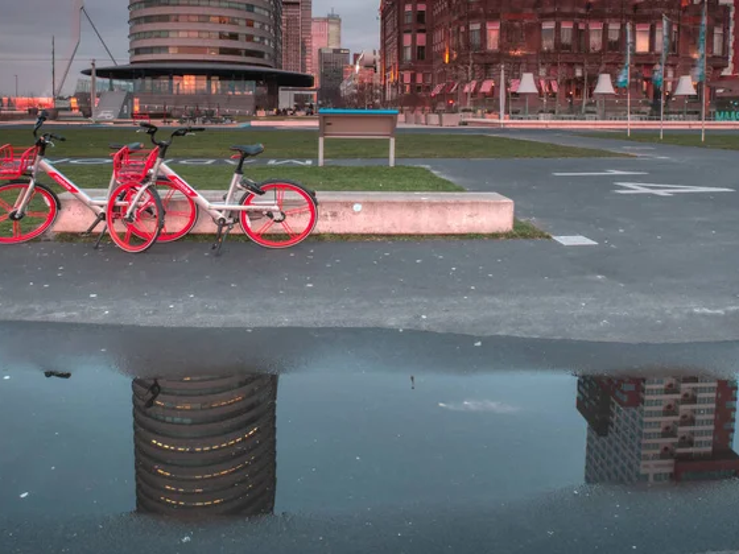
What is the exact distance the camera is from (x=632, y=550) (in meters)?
3.17

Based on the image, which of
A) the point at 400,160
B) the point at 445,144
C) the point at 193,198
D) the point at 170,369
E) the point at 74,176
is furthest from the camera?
the point at 445,144

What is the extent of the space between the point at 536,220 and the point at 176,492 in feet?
28.6

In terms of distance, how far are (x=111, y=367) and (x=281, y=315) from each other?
163cm

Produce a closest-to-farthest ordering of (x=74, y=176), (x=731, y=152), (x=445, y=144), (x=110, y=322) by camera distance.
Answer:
(x=110, y=322) < (x=74, y=176) < (x=731, y=152) < (x=445, y=144)

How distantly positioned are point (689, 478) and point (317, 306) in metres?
3.74

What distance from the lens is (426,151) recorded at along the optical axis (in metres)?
29.1

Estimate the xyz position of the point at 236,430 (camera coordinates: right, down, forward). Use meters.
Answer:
(-0.64, 0.74, 4.36)

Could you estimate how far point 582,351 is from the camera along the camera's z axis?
5.79 m

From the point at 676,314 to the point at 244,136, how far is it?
3731 cm

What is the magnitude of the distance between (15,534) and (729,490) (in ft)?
9.13

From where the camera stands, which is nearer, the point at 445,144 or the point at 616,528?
the point at 616,528

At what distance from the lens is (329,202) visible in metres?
10.3

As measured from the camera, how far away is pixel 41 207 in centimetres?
1179

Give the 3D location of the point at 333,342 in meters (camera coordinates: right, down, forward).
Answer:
(-0.24, 0.43, 6.01)

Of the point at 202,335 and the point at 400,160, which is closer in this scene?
the point at 202,335

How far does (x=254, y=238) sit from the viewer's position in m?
9.59

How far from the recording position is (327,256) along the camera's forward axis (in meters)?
9.19

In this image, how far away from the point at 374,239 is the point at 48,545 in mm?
7252

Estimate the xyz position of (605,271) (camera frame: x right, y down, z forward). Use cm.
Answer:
(221, -6, 851)

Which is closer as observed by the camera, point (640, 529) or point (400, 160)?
point (640, 529)

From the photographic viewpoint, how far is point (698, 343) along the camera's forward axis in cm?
598

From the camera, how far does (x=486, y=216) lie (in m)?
10.4
